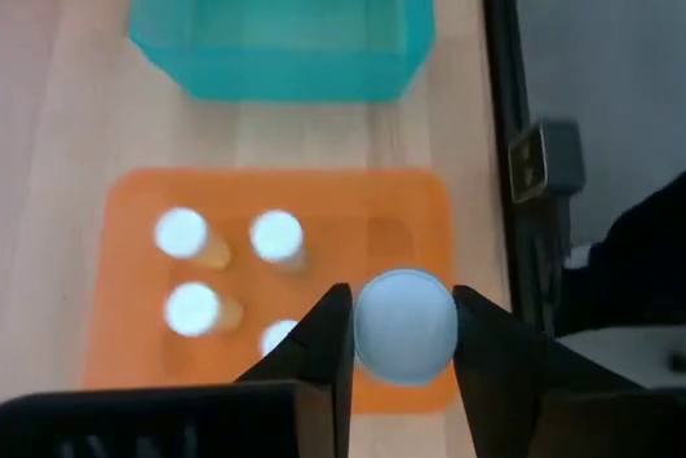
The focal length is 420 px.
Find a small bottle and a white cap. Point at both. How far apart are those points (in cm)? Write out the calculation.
Small bottle: at (186, 239), depth ≈ 22.2 cm
White cap: at (191, 305), depth ≈ 21.3 cm
Difference across the image ≈ 3.4 cm
Depth difference = 22.2 - 21.3 = 0.9 cm
Total distance = √(difference across the image² + depth difference²) = √(3.4² + 0.9²) = 3.5 cm
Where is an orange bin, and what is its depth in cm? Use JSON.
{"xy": [372, 214], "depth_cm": 30.0}
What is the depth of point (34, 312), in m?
0.268
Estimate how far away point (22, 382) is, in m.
0.257
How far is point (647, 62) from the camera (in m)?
1.094
